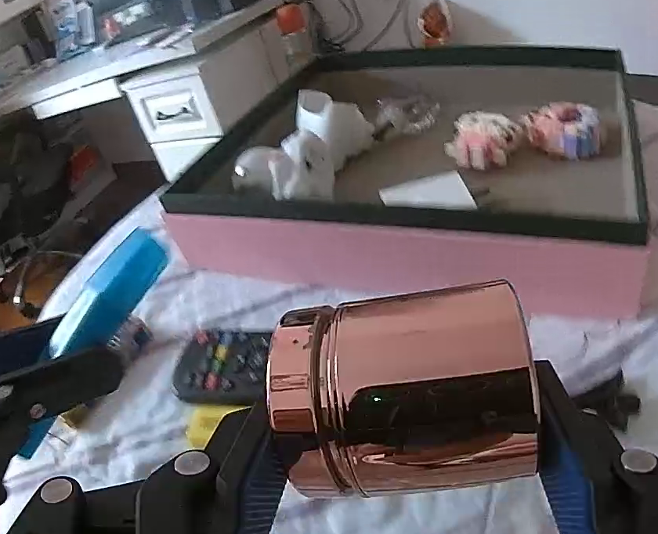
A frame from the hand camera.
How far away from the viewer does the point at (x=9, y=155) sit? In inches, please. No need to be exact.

69 in

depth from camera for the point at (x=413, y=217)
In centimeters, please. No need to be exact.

21 cm

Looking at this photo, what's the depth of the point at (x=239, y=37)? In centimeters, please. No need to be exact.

110 cm

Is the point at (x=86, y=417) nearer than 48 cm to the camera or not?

yes

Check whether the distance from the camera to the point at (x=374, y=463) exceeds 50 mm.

yes

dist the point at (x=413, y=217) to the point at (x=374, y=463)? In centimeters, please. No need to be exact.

14 cm

